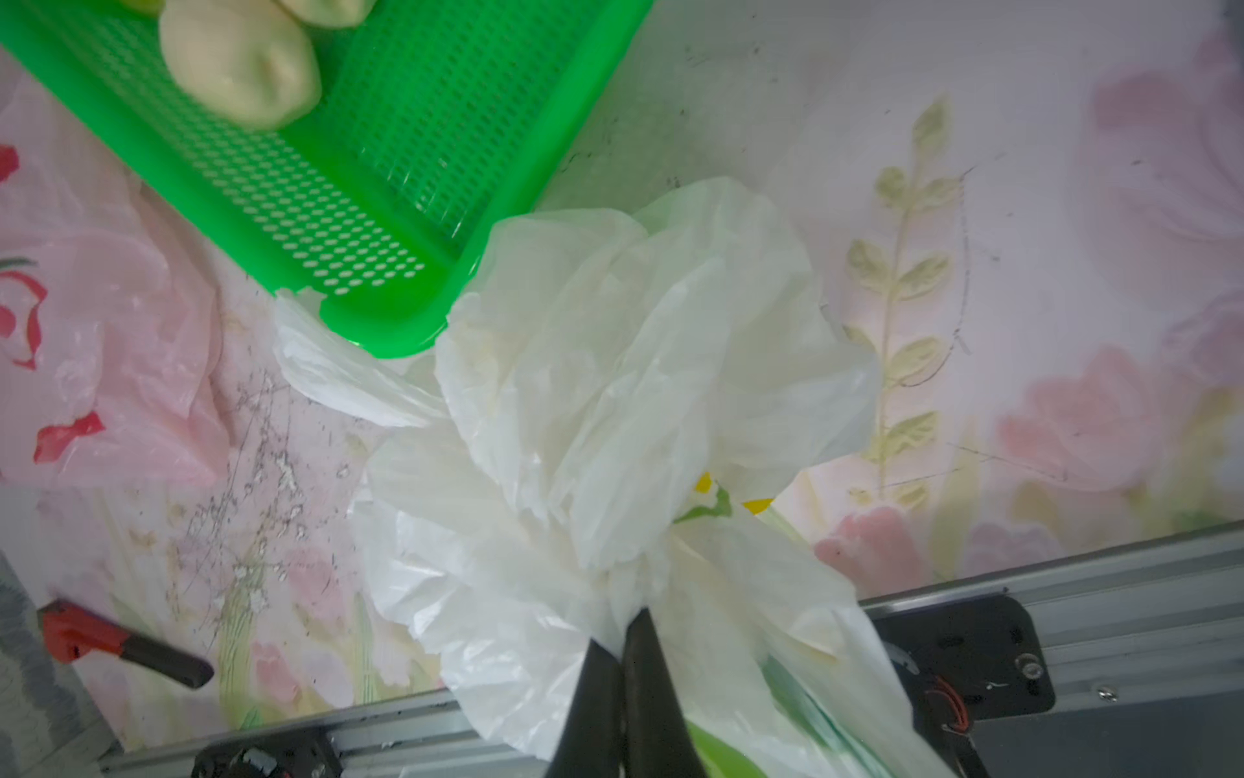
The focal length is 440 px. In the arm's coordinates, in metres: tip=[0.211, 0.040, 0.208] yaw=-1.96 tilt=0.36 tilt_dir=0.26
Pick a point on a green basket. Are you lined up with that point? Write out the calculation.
Green basket: at (356, 203)
Spot straight below the gripper: (687, 406)
Gap right in the image ~ -0.218 m
Gap up in the image ~ 0.123 m
Image right, in the arm's axes = (cos(yaw), sin(yaw)) = (cos(-1.96), sin(-1.96)) = (-0.379, -0.925)
Image up, in the arm's axes = (-sin(yaw), cos(yaw)) = (0.925, -0.379)
Move = gap right * image right + gap up * image up = -0.218 * (-0.379, -0.925) + 0.123 * (0.925, -0.379) = (0.196, 0.155) m
New position = tip + move = (0.211, 0.040) + (0.196, 0.155) = (0.407, 0.195) m
Length of the move = sqrt(0.196**2 + 0.155**2) = 0.250 m
Lined up (within 0.02 m)? 0.250 >= 0.02, so no
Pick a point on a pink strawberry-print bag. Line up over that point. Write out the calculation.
Pink strawberry-print bag: at (110, 328)
Spot straight below the gripper: (687, 406)
Gap right in the image ~ -0.378 m
Gap up in the image ~ 0.046 m
Image right, in the arm's axes = (cos(yaw), sin(yaw)) = (cos(-1.96), sin(-1.96)) = (-0.379, -0.925)
Image up, in the arm's axes = (-sin(yaw), cos(yaw)) = (0.925, -0.379)
Move = gap right * image right + gap up * image up = -0.378 * (-0.379, -0.925) + 0.046 * (0.925, -0.379) = (0.186, 0.332) m
New position = tip + move = (0.211, 0.040) + (0.186, 0.332) = (0.397, 0.372) m
Length of the move = sqrt(0.186**2 + 0.332**2) = 0.381 m
Lined up already (within 0.02 m)? 0.381 >= 0.02, so no
